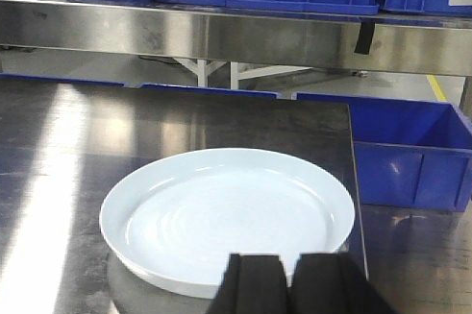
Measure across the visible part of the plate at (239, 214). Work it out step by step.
Real size ≈ 17.3 cm
Opposite edges: (111, 247), (344, 188)
Size in pixels = √((344 - 111)² + (247 - 188)²) = 240 px
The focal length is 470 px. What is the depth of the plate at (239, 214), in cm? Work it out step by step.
Distance = focal length × real size / size in pixels = 470 × 17.3 / 240 = 33.9 cm
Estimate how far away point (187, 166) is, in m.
0.414
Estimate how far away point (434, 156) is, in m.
1.063
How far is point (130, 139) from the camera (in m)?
0.488
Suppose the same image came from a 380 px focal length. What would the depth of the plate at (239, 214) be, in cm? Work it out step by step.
Distance = focal length × real size / size in pixels = 380 × 17.3 / 240 = 27.4 cm
